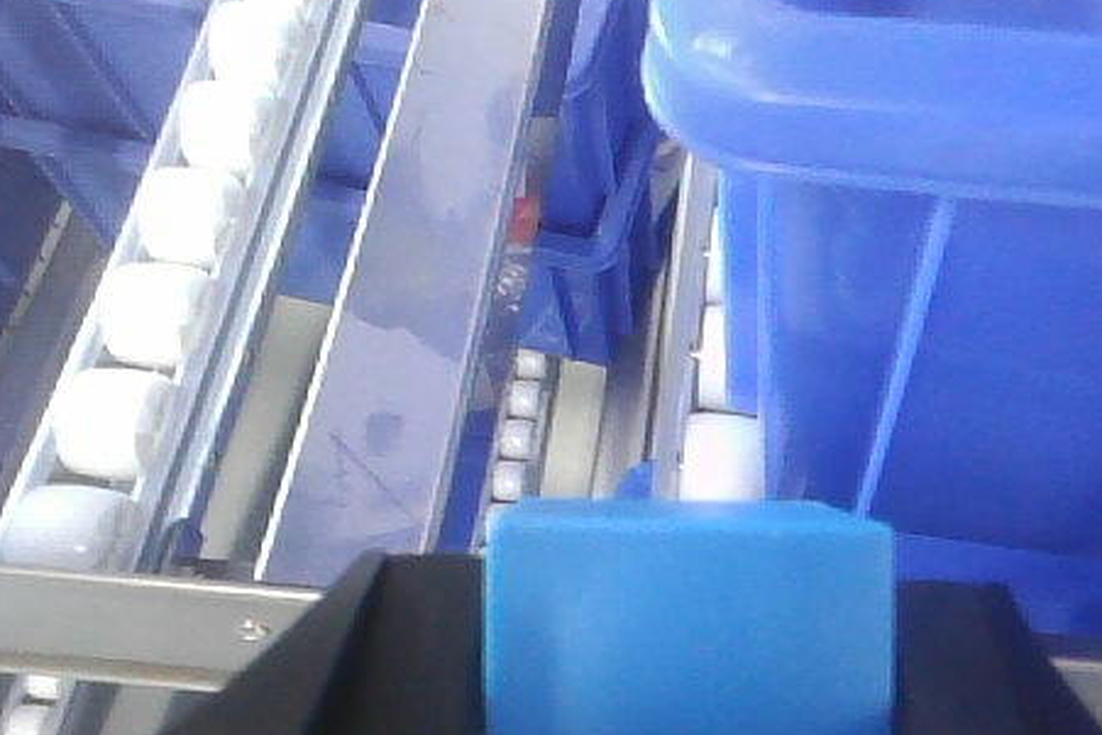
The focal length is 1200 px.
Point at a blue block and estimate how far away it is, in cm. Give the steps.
Position in the image: (687, 658)
Edges: (489, 720), (888, 720)
Span in the image = 888 - 489 = 399 px
Physical span: about 3.3 cm
Depth = focal length * physical span / span in the image = 1200 * 3.3 / 399 = 9.9 cm
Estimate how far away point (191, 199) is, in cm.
38.1
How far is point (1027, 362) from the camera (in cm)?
22.9
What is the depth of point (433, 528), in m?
0.292
